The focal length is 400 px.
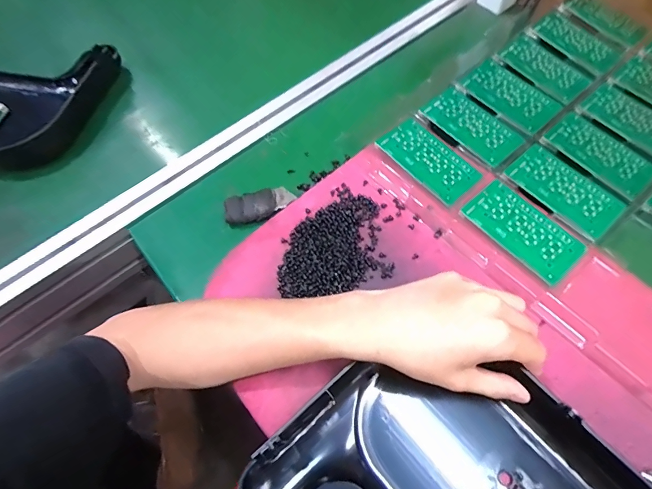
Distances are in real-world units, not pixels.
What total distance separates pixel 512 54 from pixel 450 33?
0.09 metres

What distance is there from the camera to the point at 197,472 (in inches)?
33.91

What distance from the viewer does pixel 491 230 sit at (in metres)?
0.38

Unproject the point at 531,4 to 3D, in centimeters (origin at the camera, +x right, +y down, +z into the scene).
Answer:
(28.2, -32.9, 54.9)

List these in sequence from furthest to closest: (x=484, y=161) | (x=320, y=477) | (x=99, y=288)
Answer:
(x=99, y=288), (x=484, y=161), (x=320, y=477)

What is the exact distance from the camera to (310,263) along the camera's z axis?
1.239 ft

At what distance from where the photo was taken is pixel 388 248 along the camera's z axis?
38.9 centimetres

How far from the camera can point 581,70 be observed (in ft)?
1.59

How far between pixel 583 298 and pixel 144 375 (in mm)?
375

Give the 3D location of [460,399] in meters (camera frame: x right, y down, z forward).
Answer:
(0.108, 0.124, 0.322)

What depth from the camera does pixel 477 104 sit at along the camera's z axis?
0.46 m

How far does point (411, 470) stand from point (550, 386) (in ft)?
0.43

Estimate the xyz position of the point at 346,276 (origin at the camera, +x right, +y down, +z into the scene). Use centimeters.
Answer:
(1.9, 3.0, 37.1)

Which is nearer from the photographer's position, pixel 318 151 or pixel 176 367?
pixel 176 367

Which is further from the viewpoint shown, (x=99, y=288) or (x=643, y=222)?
(x=99, y=288)

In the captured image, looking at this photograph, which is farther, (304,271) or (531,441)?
(304,271)

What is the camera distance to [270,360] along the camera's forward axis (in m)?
0.30

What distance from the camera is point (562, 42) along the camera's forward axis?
503mm

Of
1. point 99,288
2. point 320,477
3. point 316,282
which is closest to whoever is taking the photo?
point 320,477

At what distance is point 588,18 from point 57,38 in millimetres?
1036

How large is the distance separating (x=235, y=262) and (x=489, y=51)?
0.41m

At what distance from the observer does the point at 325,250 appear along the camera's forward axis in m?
0.38

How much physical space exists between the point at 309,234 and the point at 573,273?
0.799 feet
